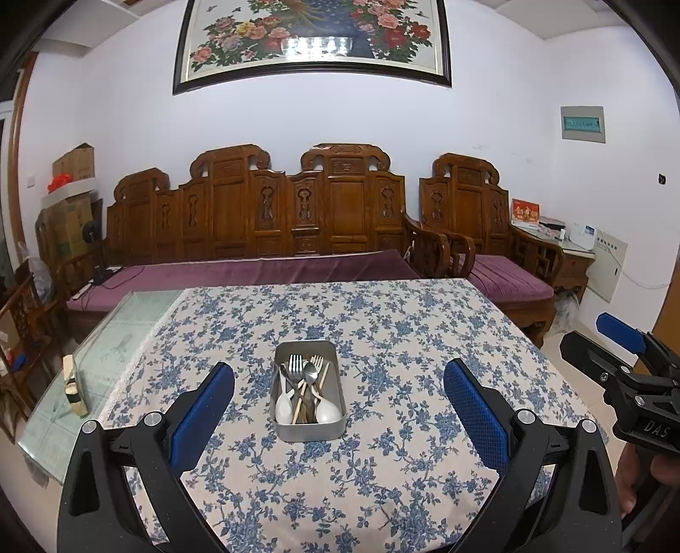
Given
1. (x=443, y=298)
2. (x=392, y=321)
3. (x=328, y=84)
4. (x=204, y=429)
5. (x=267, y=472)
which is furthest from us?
(x=328, y=84)

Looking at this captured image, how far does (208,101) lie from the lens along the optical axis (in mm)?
1164

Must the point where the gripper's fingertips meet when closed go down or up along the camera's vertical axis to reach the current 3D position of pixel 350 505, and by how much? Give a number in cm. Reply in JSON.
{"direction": "down", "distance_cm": 26.8}

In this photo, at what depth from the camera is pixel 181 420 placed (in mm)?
69

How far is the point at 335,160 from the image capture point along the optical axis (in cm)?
138.8

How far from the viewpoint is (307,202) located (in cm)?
144.0

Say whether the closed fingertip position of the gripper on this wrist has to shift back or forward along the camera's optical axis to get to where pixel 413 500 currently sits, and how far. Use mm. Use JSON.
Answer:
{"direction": "forward", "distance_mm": 144}

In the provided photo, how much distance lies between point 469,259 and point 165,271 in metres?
1.60

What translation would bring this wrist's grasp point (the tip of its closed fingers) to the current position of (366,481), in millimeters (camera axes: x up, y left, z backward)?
(-249, -39, -179)

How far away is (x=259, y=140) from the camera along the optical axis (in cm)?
132.2

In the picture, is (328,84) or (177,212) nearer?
(328,84)

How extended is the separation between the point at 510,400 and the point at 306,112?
5.326 feet

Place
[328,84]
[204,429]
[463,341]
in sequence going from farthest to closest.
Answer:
[328,84]
[463,341]
[204,429]

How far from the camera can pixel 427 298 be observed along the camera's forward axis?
810 millimetres

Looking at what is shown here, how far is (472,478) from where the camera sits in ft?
0.95

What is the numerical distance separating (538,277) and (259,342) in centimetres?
155.6

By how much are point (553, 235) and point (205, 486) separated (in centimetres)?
220.1

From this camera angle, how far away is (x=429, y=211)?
150.8 centimetres

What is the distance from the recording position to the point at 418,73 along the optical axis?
116.7cm

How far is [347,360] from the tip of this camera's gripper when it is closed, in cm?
44.9

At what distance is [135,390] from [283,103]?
156.3cm

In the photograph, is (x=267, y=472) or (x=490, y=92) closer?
(x=267, y=472)

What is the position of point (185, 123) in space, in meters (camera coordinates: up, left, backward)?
(1.058, 0.983, -1.207)

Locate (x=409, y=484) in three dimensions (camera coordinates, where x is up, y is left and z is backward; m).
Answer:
(-0.290, -0.104, -0.300)

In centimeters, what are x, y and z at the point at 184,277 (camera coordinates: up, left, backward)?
(6.4, 82.6, -121.9)

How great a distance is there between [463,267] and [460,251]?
14.4 cm

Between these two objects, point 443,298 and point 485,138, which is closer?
point 443,298
